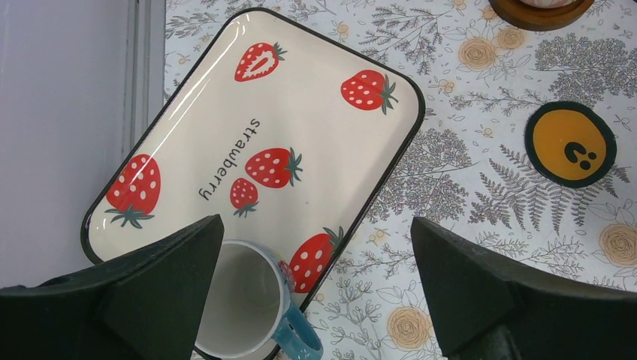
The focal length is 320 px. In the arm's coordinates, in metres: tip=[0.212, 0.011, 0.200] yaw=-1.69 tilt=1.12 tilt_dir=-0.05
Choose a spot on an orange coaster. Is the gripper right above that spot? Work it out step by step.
Orange coaster: at (569, 138)
Where the gripper would land: (341, 244)
Gap right in the picture ~ 0.233 m
Gap up in the picture ~ 0.106 m
Picture right, in the arm's axes = (cos(yaw), sin(yaw)) = (cos(-1.69), sin(-1.69)) = (-0.119, -0.993)
Picture up, in the arm's axes = (-sin(yaw), cos(yaw)) = (0.993, -0.119)
Move = gap right * picture right + gap up * picture up = 0.233 * (-0.119, -0.993) + 0.106 * (0.993, -0.119) = (0.078, -0.244) m
Target = tip + move = (0.212, 0.011) + (0.078, -0.244) = (0.290, -0.233) m
Length of the move = sqrt(0.078**2 + (-0.244)**2) = 0.256 m
Lined up (within 0.02 m)? 0.256 >= 0.02, so no
